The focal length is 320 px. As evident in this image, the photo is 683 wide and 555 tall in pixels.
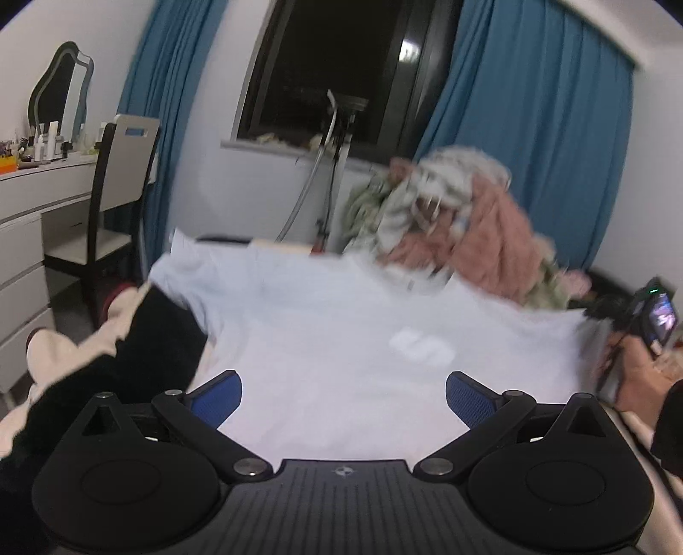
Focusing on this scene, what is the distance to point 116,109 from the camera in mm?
1237

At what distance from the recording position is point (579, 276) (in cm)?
145.0

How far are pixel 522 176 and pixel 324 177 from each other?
112.9 centimetres

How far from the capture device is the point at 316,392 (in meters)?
0.300

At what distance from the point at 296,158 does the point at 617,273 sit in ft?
6.881

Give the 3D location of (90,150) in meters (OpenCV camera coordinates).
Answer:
(-1.242, -0.726, 1.066)

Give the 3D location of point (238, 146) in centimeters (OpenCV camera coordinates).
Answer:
(-57.1, -82.0, 153.0)

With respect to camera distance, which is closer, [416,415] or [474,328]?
[416,415]

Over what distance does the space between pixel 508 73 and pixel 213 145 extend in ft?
5.588

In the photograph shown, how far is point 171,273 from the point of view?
355 mm

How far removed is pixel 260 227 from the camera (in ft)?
5.547

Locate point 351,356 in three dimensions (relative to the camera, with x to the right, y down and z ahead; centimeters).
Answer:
(0.9, 6.8, 36.8)

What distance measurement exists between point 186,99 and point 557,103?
2.107 metres

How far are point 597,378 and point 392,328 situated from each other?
0.334 metres

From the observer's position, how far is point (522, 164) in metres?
1.501

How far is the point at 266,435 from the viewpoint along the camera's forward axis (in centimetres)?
23.7

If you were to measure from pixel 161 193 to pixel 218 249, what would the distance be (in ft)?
4.763

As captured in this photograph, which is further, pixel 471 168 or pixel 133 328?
pixel 471 168

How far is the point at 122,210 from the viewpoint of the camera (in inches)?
56.01

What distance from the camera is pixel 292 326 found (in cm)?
38.9

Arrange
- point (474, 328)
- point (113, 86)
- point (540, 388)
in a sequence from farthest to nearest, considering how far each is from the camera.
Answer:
point (113, 86) > point (474, 328) > point (540, 388)

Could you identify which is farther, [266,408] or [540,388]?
[540,388]

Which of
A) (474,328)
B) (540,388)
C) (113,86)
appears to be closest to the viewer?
(540,388)
